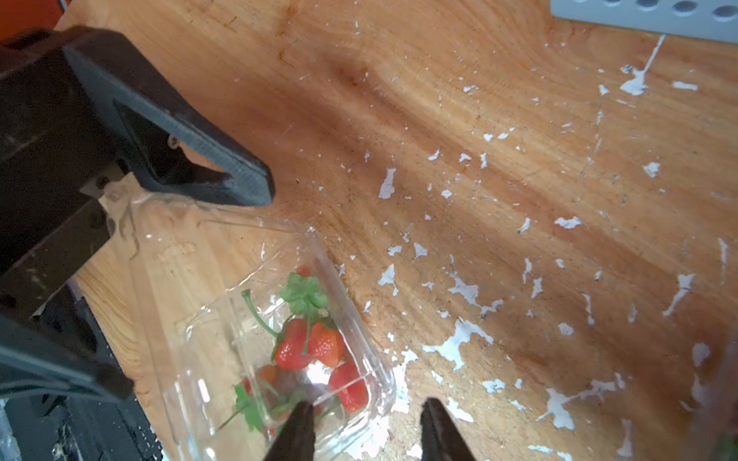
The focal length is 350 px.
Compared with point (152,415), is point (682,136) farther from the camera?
no
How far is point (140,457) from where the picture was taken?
approx. 25.0cm
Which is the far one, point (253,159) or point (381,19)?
point (381,19)
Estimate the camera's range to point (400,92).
approx. 22.9cm
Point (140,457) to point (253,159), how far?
approx. 24.5cm
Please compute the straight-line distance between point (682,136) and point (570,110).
approx. 5.1cm
